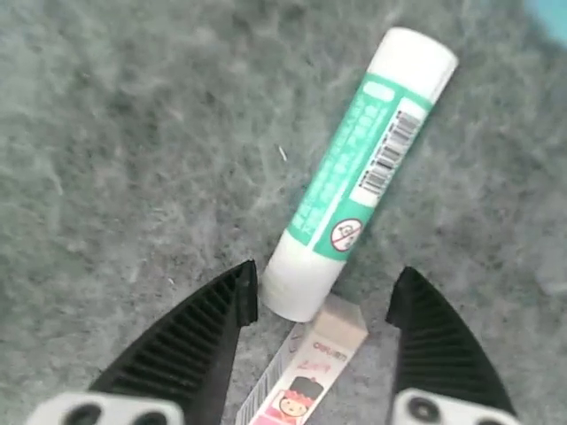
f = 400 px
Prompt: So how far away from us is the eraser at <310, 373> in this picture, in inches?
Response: 4.9

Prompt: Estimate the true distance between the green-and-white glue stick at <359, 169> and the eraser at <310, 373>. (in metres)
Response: 0.065

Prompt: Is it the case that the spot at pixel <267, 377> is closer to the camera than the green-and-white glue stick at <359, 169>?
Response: No

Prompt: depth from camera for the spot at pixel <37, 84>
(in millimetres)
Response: 113

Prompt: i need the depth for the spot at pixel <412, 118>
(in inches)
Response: 4.1

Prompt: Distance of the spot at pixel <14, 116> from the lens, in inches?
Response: 4.5

